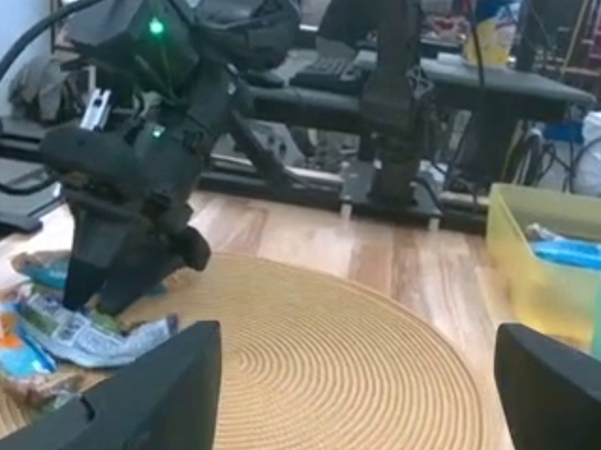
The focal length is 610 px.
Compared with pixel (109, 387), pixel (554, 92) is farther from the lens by 48 in.
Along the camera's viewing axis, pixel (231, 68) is 19 in out.
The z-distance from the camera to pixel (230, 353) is 17 in.
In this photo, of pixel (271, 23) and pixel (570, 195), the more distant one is pixel (570, 195).
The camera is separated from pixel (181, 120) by 17 in.
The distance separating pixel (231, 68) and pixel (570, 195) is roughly 18 in.
